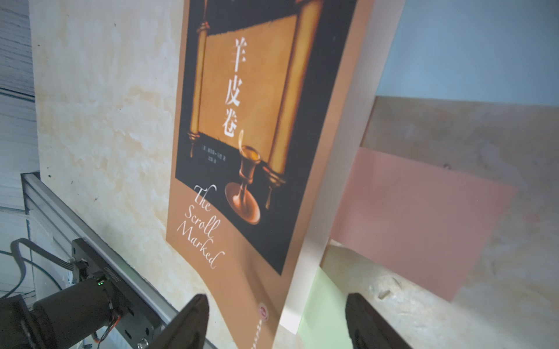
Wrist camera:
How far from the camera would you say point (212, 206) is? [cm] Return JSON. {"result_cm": 14.4}
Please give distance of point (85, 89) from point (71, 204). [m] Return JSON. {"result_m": 0.170}
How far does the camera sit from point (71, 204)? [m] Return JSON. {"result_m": 0.296}
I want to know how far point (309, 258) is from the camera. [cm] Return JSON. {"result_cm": 13.8}
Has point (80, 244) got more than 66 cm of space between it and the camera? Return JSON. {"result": false}
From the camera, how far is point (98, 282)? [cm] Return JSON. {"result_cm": 24.8}
